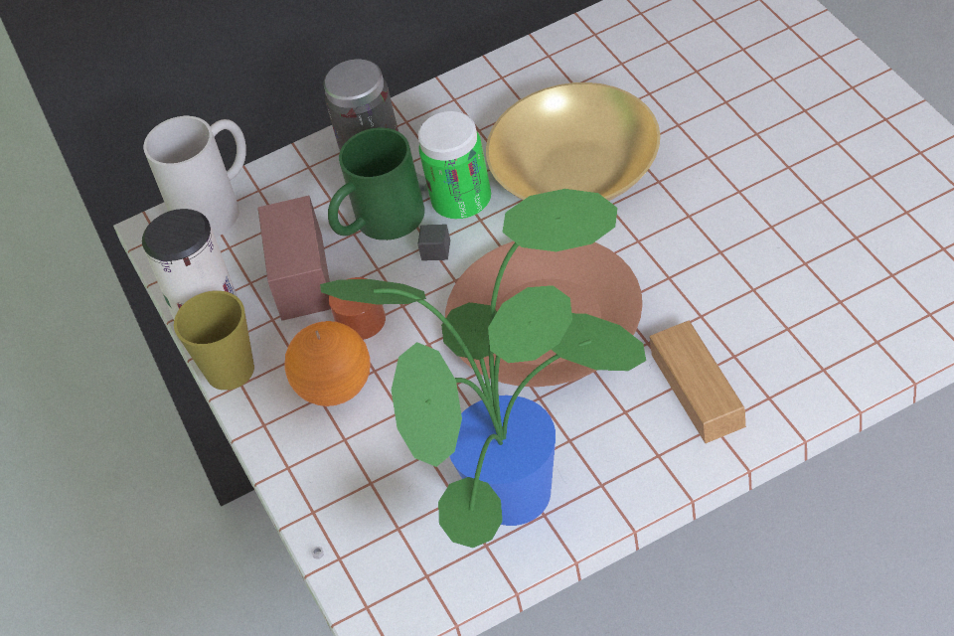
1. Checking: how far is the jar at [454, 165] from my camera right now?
roughly 5.8 ft
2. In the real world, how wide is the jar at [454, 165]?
roughly 0.2 ft
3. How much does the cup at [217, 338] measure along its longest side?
roughly 0.3 ft
